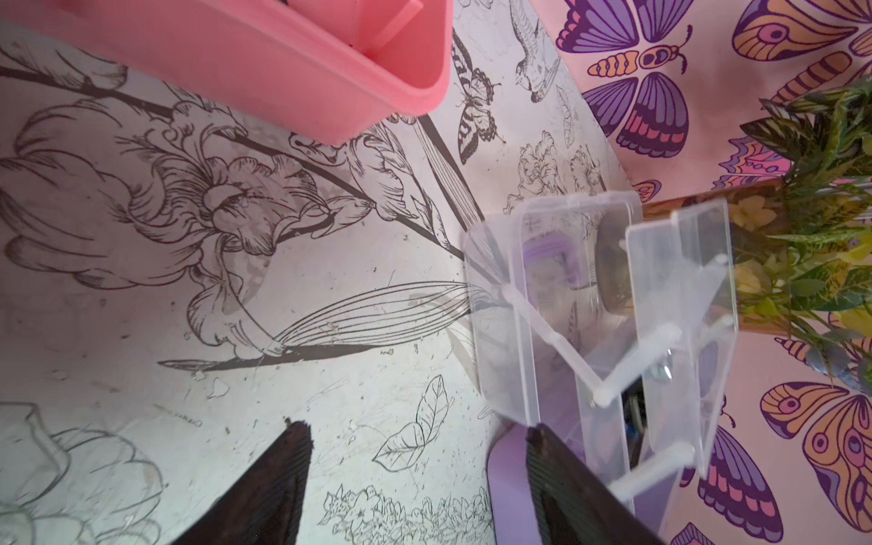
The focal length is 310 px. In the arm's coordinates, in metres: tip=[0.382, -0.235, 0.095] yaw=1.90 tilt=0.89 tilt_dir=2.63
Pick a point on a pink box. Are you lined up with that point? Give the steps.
Pink box: at (243, 52)
Spot straight below the gripper: (313, 381)
Offset right in the picture: about -0.048 m
Offset up in the picture: about 0.111 m
Picture right, in the arm's axes = (cos(yaw), sin(yaw)) = (cos(1.90), sin(1.90)) = (-0.323, 0.946)
Picture up, in the arm's axes = (-sin(yaw), cos(yaw)) = (-0.946, -0.323)
Move = offset right * picture right + offset up * picture up = -0.048 * (-0.323, 0.946) + 0.111 * (-0.946, -0.323) = (-0.090, -0.081) m
Target = tip + move = (0.382, -0.235) + (-0.090, -0.081) = (0.292, -0.316) m
Distance to move = sqrt((-0.090)^2 + (-0.081)^2) = 0.121 m
Lined up (within 0.02 m)? 0.121 >= 0.02, so no
